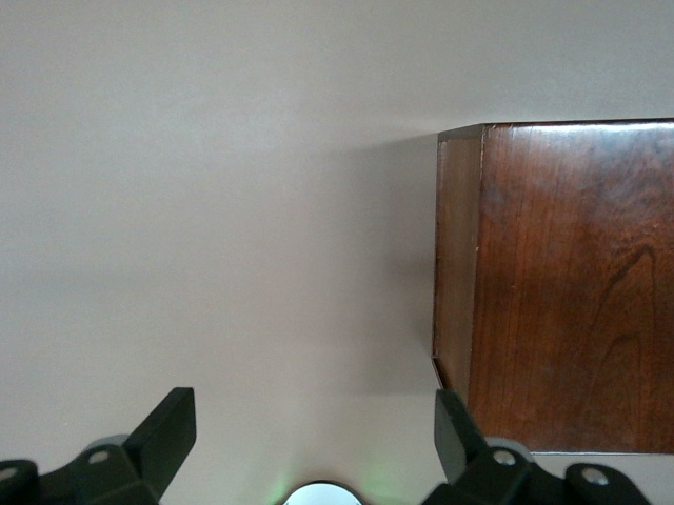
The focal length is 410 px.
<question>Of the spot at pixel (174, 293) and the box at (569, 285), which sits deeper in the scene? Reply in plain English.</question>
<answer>The spot at pixel (174, 293) is the farther one.</answer>
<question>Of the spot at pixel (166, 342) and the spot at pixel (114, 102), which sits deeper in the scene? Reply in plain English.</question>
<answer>The spot at pixel (166, 342) is the farther one.</answer>
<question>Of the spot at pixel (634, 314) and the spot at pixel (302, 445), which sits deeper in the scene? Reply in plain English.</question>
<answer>The spot at pixel (302, 445) is the farther one.</answer>
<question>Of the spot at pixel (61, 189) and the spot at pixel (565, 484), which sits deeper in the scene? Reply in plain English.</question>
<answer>The spot at pixel (61, 189) is the farther one.</answer>
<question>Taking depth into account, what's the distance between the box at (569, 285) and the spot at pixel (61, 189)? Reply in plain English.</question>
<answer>About 68.8 centimetres apart.</answer>
